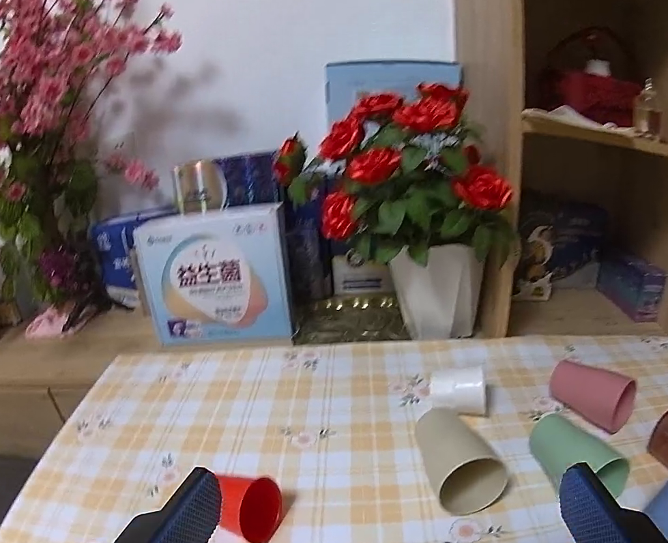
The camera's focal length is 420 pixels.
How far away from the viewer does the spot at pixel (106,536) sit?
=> That's 12.7 inches.
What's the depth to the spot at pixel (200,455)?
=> About 17.3 inches.
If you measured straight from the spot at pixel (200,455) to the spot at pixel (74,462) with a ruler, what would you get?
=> approx 7.4 inches
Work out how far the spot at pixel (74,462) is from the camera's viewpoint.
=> The depth is 16.9 inches.
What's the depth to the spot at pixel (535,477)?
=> Roughly 14.1 inches.
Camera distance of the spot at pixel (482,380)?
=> 17.4 inches, roughly.
